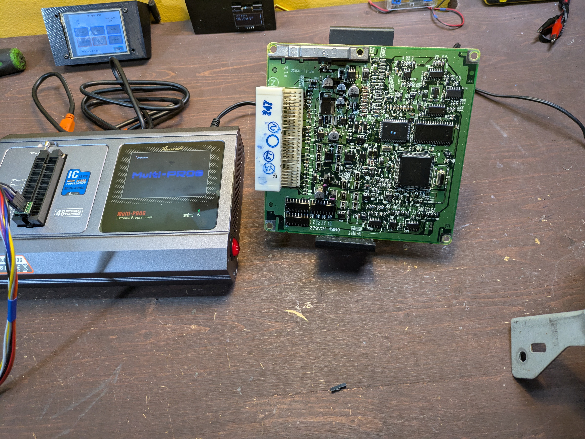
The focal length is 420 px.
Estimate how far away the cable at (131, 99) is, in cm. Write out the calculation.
Endpoints: (81, 92), (189, 92)
Actual size ≈ 12.0 cm
Apparent size = 189 − 81 = 108 px
Distance from the camera = focal length × actual size / apparent size = 420 × 12.0 / 108 = 46.7 cm
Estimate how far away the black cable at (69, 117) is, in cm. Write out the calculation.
Endpoints: (42, 74), (71, 131)
Actual size ≈ 7.1 cm
Apparent size = √((71 − 42)² + (131 − 74)²) = 64 px
Distance from the camera = focal length × actual size / apparent size = 420 × 7.1 / 64 = 46.6 cm
